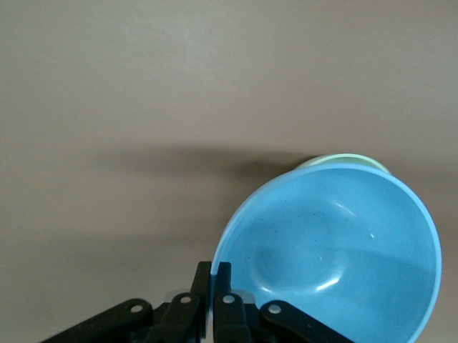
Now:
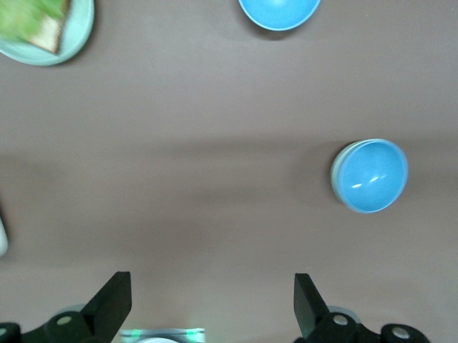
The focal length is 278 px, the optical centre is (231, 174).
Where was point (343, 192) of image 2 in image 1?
hidden
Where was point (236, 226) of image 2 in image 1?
[98, 284]
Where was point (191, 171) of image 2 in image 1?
[7, 181]
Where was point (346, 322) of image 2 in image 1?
on the gripper
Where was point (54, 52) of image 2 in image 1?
out of view
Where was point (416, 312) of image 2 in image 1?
out of view
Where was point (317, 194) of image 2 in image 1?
hidden
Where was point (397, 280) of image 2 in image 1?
out of view
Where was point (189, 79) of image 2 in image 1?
out of view
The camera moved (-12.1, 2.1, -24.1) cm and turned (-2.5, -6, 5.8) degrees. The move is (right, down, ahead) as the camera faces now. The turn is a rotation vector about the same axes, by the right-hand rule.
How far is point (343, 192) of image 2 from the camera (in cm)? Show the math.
Same point in image 1: hidden, so can't triangulate
Depth by eye ≈ 52.7 cm
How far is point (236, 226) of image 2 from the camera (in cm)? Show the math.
Same point in image 1: (98, 284)
Lens distortion: small
Corrected for the turn = (98, 284) rotated by (2.5, 6, -5.8) degrees = (144, 277)
Disparity in x = 144 - 236 = -92 px
Pixels from centre = 144 - 231 = -87 px
Depth = (focal length * move right - pixels from centre * move ahead) / disparity = (278 * (-12.1) - (-87) * (-24.1)) / (-92) = (-3363.8 - 2096.7) / (-92) = -5460.5 / (-92) = 59.4 cm
